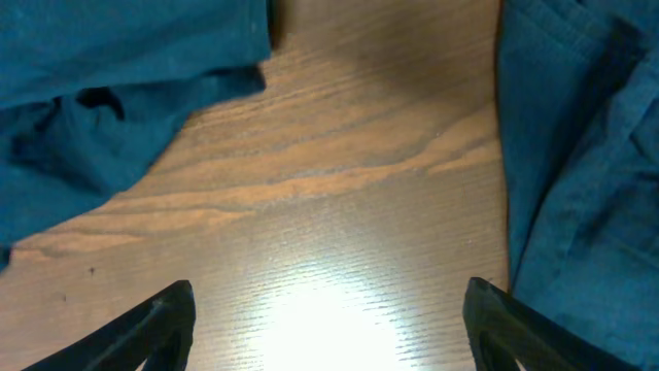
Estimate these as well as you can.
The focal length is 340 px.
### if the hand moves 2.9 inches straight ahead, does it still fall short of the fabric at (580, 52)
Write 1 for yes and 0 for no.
1

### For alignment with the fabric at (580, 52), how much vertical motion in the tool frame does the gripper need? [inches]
up: 2.3

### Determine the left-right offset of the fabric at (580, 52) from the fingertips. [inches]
right: 6.6

